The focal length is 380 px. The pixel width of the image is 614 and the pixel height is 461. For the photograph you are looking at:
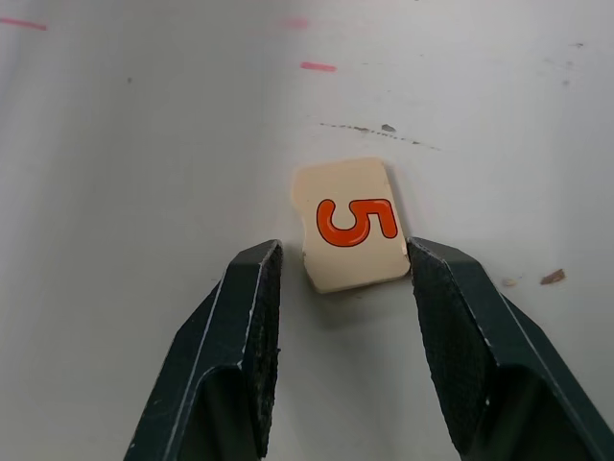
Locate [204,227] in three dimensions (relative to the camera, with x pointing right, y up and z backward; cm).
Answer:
(-2.7, 0.0, -10.2)

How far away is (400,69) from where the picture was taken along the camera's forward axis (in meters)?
0.118

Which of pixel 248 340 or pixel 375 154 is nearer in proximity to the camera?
pixel 248 340

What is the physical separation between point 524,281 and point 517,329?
38 mm

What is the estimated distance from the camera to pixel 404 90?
0.115m

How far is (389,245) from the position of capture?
97 millimetres

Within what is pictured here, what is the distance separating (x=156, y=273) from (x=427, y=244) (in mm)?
70

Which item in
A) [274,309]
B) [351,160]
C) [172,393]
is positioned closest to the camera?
[172,393]

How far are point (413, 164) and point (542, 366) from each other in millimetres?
63

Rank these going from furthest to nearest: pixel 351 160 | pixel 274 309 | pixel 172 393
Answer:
1. pixel 351 160
2. pixel 274 309
3. pixel 172 393

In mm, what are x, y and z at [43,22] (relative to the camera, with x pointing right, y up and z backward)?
(-91, 71, -129)

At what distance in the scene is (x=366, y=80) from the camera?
0.117 metres

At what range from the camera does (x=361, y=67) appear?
0.389 feet

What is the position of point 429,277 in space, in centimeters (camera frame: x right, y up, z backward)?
(2.8, -1.2, -8.5)

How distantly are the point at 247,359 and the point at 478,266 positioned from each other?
0.049 m

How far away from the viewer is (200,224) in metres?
0.102

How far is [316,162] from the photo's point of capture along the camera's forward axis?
0.108 m

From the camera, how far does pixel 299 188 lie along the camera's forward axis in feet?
0.345

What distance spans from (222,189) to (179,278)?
1.06 inches

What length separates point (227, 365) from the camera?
57mm

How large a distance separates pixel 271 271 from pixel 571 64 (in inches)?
4.45

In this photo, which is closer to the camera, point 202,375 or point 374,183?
point 202,375

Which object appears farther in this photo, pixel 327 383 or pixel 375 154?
pixel 375 154
